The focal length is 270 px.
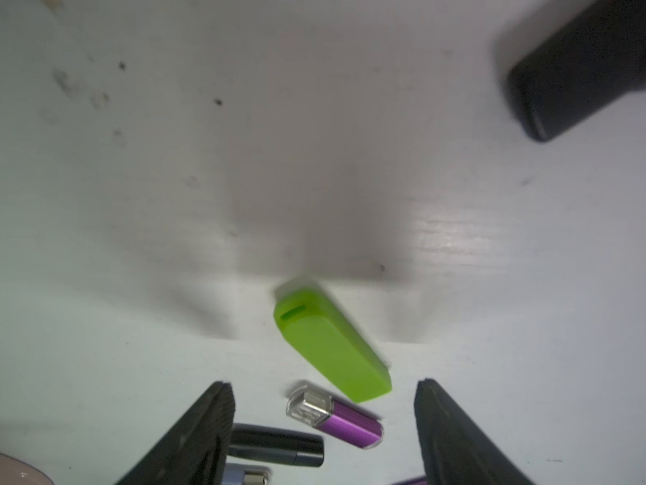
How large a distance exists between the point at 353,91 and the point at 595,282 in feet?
0.311

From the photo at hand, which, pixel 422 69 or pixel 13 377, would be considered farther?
pixel 13 377

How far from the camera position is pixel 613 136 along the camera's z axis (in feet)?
0.204

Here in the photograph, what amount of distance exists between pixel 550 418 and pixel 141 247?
189 mm

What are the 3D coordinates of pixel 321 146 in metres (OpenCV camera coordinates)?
(0.000, -0.022, 0.067)

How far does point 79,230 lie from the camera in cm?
8.3

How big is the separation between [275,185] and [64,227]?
6.6cm

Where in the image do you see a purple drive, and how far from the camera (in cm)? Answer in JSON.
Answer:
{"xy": [336, 420], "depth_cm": 12.6}

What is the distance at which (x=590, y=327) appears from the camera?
0.315ft

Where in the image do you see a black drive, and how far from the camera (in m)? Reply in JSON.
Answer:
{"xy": [278, 447], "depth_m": 0.145}

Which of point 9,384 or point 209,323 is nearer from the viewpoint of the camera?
point 209,323

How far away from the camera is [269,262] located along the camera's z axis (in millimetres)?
87

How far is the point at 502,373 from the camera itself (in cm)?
11.3

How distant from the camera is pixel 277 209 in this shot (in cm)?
7.7

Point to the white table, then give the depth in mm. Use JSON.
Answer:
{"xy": [68, 252], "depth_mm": 88}

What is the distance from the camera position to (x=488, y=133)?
0.064m

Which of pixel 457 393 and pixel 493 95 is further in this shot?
pixel 457 393

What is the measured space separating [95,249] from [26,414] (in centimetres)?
13.0

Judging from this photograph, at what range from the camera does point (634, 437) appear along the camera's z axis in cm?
13.7

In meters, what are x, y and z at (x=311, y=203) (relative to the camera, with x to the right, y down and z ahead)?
(-0.003, -0.010, 0.075)
